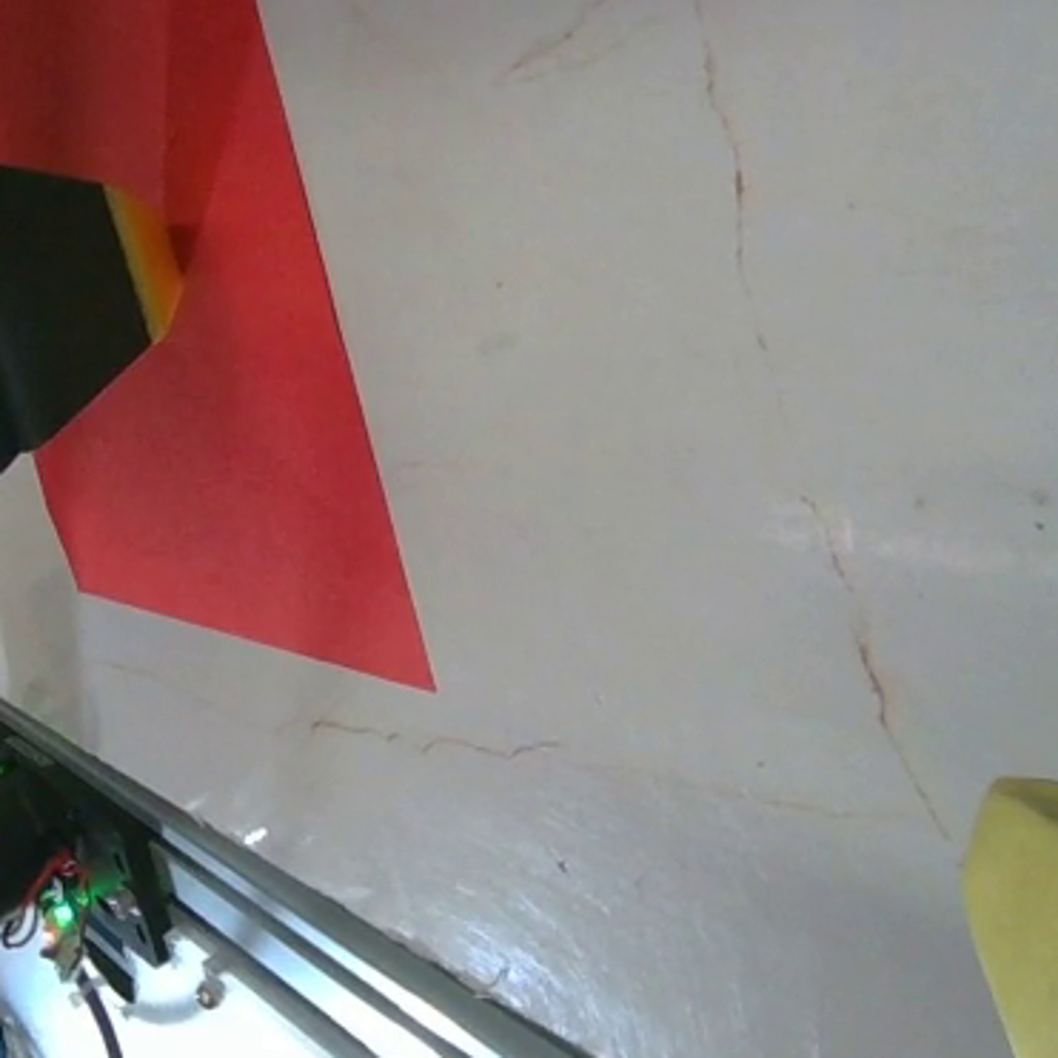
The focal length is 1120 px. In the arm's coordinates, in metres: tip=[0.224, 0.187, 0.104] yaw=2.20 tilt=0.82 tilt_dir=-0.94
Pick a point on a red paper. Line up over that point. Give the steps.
Red paper: at (212, 491)
Going straight down, the gripper lands at: (918, 469)
Offset right in the image: about -0.179 m
Offset up in the image: about -0.080 m
Image right, in the arm's axes = (cos(yaw), sin(yaw)) = (cos(2.20), sin(2.20)) = (-0.589, 0.808)
Image up, in the arm's axes = (-sin(yaw), cos(yaw)) = (-0.808, -0.589)
Move = offset right * image right + offset up * image up = -0.179 * (-0.589, 0.808) + (-0.080) * (-0.808, -0.589) = (0.170, -0.098) m
New position = tip + move = (0.224, 0.187) + (0.170, -0.098) = (0.394, 0.089) m
Length of the move = sqrt(0.170^2 + (-0.098)^2) = 0.196 m
Lined up before moving (within 0.02 m)? 0.196 >= 0.02, so no
